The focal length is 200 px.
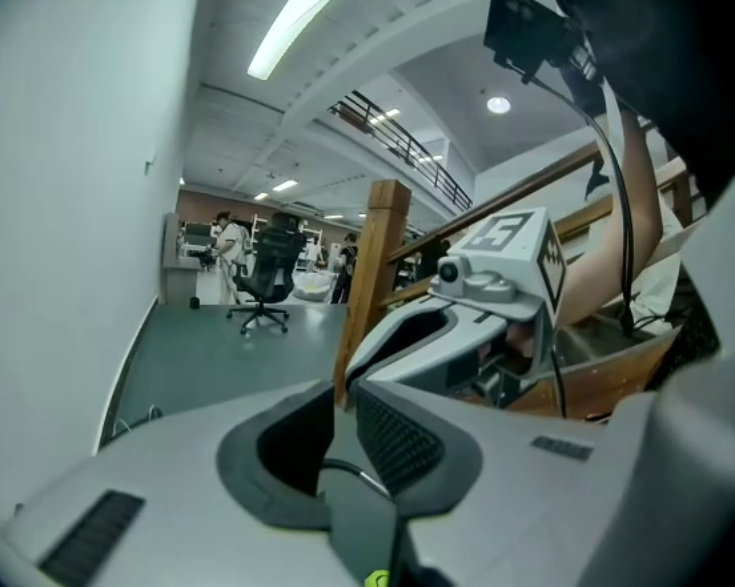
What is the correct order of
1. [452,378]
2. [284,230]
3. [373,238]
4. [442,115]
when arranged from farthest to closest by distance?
[442,115]
[284,230]
[373,238]
[452,378]

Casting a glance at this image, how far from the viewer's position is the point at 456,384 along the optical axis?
0.370ft

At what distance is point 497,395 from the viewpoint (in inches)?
5.84

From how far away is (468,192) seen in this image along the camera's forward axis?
564.4cm

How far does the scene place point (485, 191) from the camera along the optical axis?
1.909 meters

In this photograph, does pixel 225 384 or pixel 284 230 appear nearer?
pixel 225 384

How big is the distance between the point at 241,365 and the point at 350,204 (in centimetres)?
487.2

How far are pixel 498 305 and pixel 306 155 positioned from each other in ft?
13.683

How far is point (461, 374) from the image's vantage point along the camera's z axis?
112 mm

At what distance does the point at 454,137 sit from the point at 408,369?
6175mm

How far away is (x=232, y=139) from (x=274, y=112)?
1261 millimetres

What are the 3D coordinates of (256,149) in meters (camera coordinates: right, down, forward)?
(-1.950, -2.605, 2.789)

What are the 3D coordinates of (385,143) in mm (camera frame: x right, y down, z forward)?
(399, -2821, 3242)

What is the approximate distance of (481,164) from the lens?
16.544ft

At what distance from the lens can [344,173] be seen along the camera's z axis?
3.793 metres

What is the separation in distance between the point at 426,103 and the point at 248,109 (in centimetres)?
364.6

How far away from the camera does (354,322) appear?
1035 millimetres

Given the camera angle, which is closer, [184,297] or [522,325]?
[522,325]

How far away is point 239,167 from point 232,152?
640 millimetres

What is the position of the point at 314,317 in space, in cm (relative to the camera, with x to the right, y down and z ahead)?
(-68.1, 31.8, 254.8)

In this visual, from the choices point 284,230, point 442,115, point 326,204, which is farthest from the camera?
point 326,204

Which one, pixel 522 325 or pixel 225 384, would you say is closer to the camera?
pixel 522 325

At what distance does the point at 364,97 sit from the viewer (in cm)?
257.9
